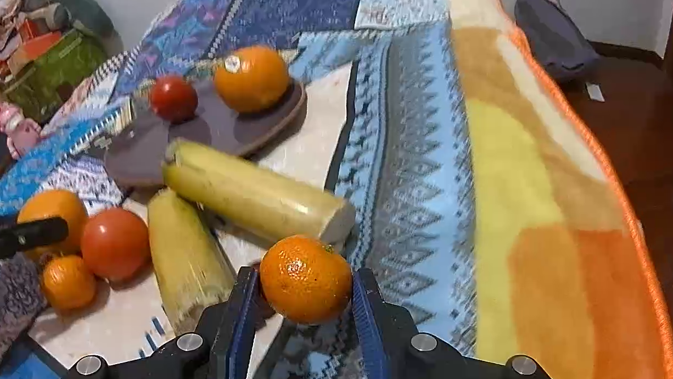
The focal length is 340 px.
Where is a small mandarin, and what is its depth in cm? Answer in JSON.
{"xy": [306, 278], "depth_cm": 10.6}
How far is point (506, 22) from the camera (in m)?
0.41
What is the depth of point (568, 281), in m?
0.12
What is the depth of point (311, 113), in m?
0.26
